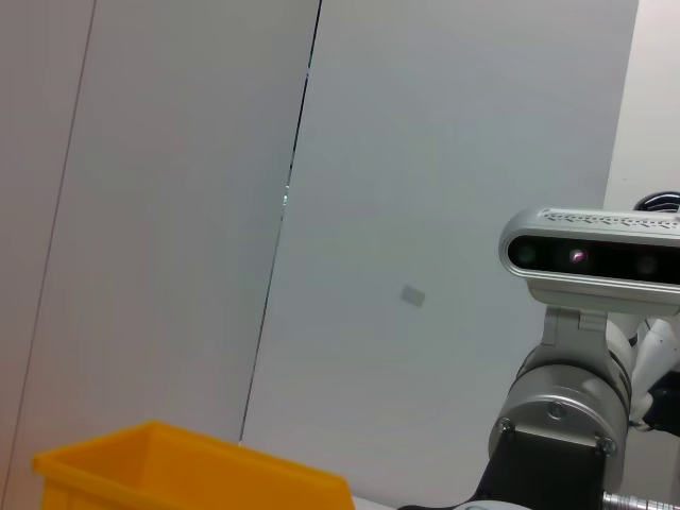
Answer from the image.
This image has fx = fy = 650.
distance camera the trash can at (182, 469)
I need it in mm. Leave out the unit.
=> 546
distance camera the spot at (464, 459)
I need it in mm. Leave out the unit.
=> 798
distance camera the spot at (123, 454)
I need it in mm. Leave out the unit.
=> 523
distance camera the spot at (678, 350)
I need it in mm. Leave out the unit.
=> 1734
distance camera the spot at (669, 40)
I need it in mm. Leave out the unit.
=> 2335
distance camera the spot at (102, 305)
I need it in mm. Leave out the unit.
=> 568
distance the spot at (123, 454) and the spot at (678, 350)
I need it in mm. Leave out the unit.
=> 1627
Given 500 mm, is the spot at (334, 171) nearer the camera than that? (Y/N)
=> N
